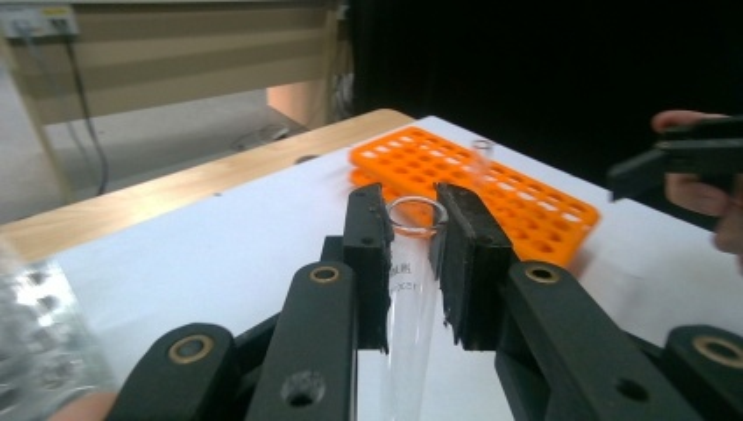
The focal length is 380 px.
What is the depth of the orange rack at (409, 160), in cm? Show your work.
Real size ~ 24.4 cm
Edge pixels: (361, 145), (581, 241)
Size in the image = sqrt((581 - 361)**2 + (241 - 145)**2) = 240 px
Distance from the camera = focal length * real size / size in the image = 380 * 24.4 / 240 = 38.6 cm
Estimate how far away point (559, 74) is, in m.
1.040
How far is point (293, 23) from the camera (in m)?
1.634
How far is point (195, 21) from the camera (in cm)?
137.7
